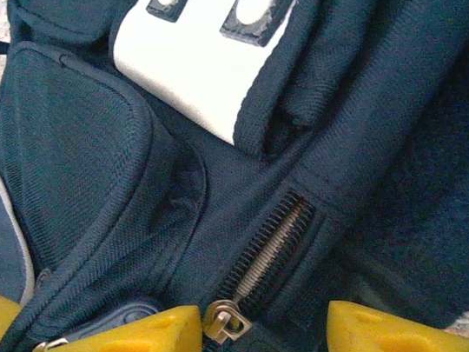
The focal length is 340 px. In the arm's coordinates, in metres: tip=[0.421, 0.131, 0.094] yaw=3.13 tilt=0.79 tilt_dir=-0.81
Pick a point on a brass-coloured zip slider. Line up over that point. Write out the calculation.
Brass-coloured zip slider: pixel (222, 321)
Where the gripper would land: (274, 314)
Offset right in the image ≈ -0.011 m
Offset up in the image ≈ -0.001 m
Image right, in the arm's axes = (cos(yaw), sin(yaw)) = (cos(3.13), sin(3.13)) = (-1.000, 0.012)
Image up, in the arm's axes = (-sin(yaw), cos(yaw)) = (-0.012, -1.000)
Move = offset right · image right + offset up · image up = -0.011 · (-1.000, 0.012) + (-0.001) · (-0.012, -1.000) = (0.011, 0.001) m
Goal = tip + move = (0.421, 0.131) + (0.011, 0.001) = (0.432, 0.132) m
Length of the move = √(0.011² + 0.001²) = 0.011 m
Lined up before moving (within 0.02 m)? 0.011 < 0.02, so yes
